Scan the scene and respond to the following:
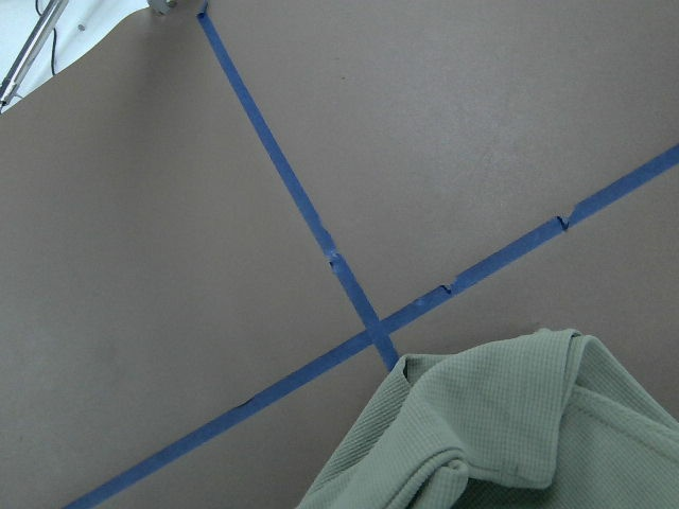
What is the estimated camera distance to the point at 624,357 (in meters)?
0.251

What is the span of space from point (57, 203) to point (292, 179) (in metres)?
0.222

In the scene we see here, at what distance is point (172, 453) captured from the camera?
12.17 inches

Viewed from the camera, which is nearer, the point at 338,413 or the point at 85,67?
the point at 338,413

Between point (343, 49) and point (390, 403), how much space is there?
0.270m

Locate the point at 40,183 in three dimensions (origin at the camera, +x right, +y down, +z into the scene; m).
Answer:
(-0.270, -0.062, 0.441)

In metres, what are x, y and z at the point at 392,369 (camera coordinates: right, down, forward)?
(0.030, 0.068, 0.285)

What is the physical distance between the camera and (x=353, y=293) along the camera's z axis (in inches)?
12.16

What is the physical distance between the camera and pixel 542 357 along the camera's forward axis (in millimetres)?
245

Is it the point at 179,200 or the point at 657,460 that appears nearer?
the point at 657,460

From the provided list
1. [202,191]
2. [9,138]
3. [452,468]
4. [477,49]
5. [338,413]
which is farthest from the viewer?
[9,138]

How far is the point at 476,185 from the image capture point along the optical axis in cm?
30.9

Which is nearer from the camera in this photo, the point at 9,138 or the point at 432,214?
the point at 432,214

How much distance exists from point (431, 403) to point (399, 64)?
0.809 feet

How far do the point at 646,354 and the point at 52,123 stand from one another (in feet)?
1.686

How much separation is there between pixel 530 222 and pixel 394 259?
0.275ft

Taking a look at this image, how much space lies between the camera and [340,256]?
0.321 metres

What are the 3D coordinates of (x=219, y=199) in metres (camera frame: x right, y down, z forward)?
(-0.092, -0.040, 0.370)

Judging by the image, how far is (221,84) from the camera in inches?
16.34

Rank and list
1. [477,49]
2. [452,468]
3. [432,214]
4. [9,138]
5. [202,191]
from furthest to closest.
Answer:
[9,138] > [202,191] > [477,49] > [432,214] > [452,468]

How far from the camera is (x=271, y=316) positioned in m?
0.321

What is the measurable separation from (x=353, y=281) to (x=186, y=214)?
0.488 feet

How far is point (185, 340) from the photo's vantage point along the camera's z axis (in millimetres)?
335
